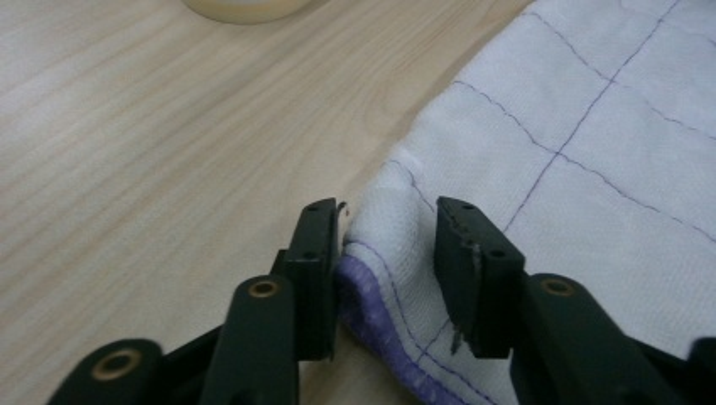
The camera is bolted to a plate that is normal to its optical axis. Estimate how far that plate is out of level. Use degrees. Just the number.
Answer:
27
